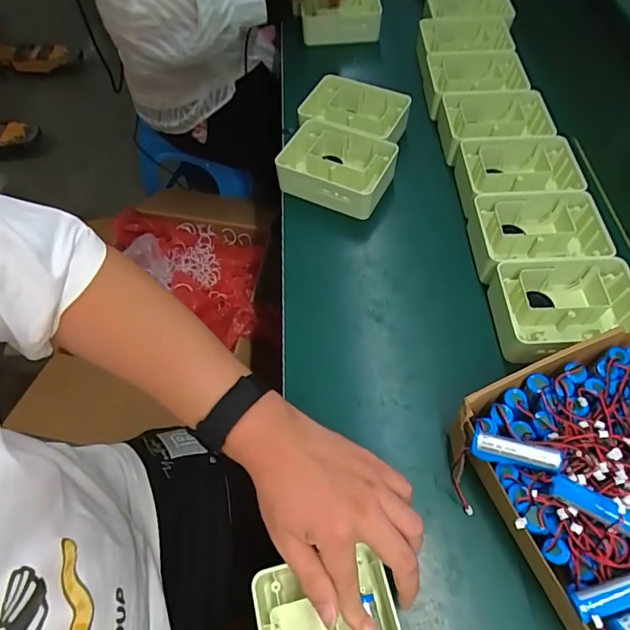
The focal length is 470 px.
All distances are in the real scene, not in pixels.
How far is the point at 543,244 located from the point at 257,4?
1.776ft

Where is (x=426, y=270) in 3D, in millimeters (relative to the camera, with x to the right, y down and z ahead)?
(142, -56, 595)

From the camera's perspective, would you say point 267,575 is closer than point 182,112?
Yes

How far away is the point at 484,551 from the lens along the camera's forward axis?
0.415 meters

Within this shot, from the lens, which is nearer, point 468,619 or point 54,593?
point 54,593

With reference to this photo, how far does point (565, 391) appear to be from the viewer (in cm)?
41.0

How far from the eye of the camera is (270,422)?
37.6 cm

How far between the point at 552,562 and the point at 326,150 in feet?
1.811

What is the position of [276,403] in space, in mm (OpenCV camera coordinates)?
(-32, 74, 389)

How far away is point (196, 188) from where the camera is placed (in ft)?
4.451

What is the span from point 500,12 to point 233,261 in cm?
70.4

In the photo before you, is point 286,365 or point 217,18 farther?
point 217,18

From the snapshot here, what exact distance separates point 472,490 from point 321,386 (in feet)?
0.574

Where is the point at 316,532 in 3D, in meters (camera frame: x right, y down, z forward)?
(0.001, 0.165, 0.353)

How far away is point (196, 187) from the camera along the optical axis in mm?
1349

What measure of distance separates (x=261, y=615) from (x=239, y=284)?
29.94 inches

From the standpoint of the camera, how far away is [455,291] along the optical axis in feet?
1.896

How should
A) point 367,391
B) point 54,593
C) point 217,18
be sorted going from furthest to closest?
point 217,18 → point 367,391 → point 54,593

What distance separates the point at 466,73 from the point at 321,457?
65.4 centimetres

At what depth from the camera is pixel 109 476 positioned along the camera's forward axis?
0.523 meters

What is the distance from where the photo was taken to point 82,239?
377 millimetres

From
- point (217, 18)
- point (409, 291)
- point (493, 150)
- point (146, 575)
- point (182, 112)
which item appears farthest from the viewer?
point (182, 112)

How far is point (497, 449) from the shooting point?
1.229 ft
